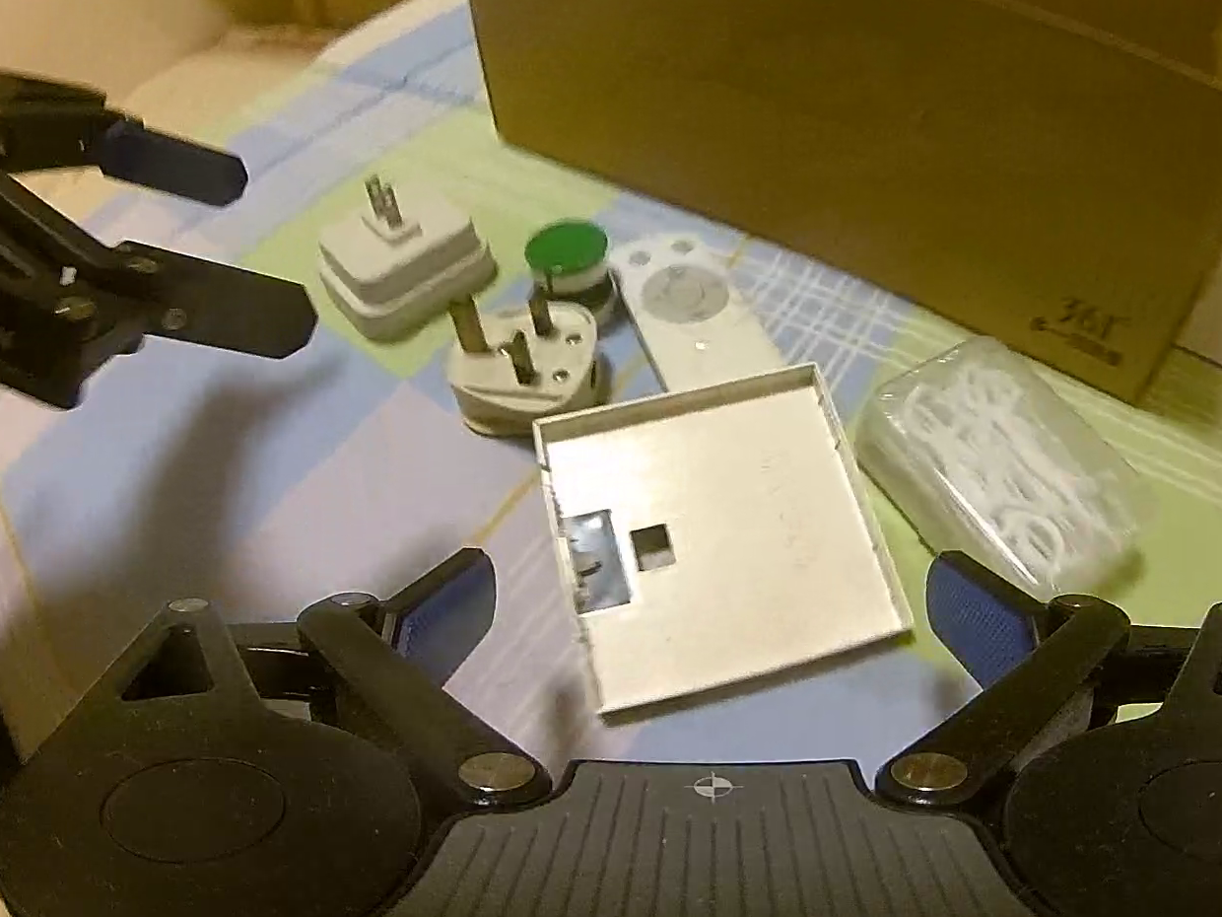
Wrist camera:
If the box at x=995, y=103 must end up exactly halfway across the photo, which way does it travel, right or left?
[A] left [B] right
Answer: A
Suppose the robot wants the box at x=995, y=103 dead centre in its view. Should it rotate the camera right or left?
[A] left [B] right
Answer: B
